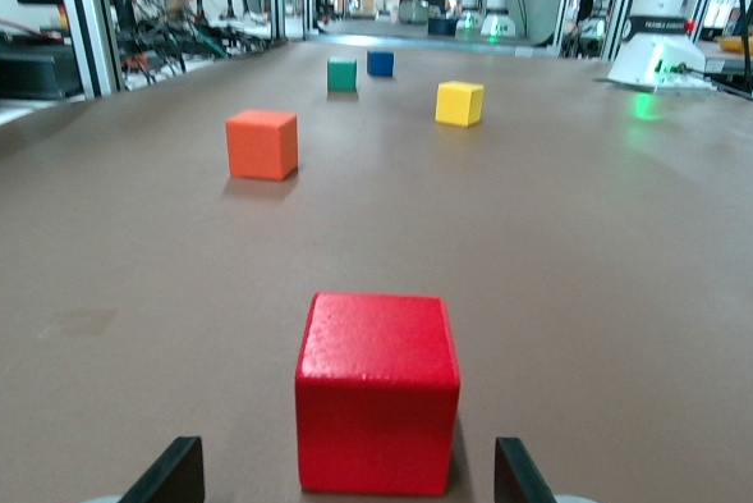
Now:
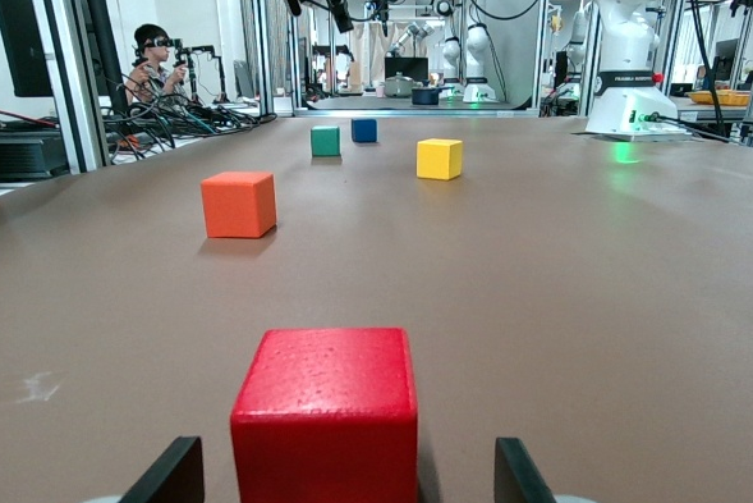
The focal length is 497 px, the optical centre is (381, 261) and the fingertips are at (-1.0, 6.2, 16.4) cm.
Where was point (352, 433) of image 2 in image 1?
[401, 396]
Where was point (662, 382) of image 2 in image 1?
[668, 353]
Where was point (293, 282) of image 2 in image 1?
[319, 230]
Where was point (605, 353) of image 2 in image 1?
[616, 322]
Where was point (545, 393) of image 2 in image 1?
[558, 359]
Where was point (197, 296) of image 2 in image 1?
[227, 240]
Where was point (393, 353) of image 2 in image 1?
[435, 324]
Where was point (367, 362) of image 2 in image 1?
[412, 331]
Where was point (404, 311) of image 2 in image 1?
[427, 268]
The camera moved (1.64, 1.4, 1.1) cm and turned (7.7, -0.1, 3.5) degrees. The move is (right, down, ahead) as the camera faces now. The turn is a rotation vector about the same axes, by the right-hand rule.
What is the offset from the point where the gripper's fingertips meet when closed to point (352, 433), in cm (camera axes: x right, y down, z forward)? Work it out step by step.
Same point in image 1: (401, 396)
Lens distortion: small
Without the rotation = (401, 396) rotated by (-7.7, 0.1, -3.5) degrees = (414, 469)
Disparity in x = 414 - 352 = 62 px
Pixels from centre = 414 - 381 = 33 px
Depth = (focal length * move right - pixels from centre * move ahead) / disparity = (497 * 1.64 - 33 * 1.1) / 62 = (815.08 - 36.3) / 62 = 778.78 / 62 = 12.6 cm
Right of the camera = (x - centre x) * depth / focal length = (352 - 381) * 12.6 / 497 = -0.7 cm
Down from the camera = (y - centre y) * depth / focal length = (433 - 261) * 12.6 / 497 = 4.4 cm
From the fingertips = (right, down, depth) - fingertips = (-0.7, 4.4, 12.6) - (-1.0, 6.2, 16.4) = (0.3, -1.8, -3.8) cm
Between the fingers? no
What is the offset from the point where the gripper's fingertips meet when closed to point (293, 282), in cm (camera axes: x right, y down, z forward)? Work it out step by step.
Same point in image 1: (319, 230)
Lens distortion: small
Without the rotation = (319, 230) rotated by (-7.7, 0.1, -3.5) degrees = (320, 301)
Disparity in x = 320 - 293 = 27 px
Pixels from centre = 320 - 381 = -61 px
Depth = (focal length * move right - pixels from centre * move ahead) / disparity = (497 * 1.64 - (-61) * 1.1) / 27 = (815.08 - (-67.1)) / 27 = 882.18 / 27 = 32.7 cm
Right of the camera = (x - centre x) * depth / focal length = (293 - 381) * 32.7 / 497 = -5.8 cm
Down from the camera = (y - centre y) * depth / focal length = (282 - 261) * 32.7 / 497 = 1.4 cm
From the fingertips = (right, down, depth) - fingertips = (-5.8, 1.4, 32.7) - (-1.0, 6.2, 16.4) = (-4.8, -4.8, 16.3) cm
Between the fingers? no
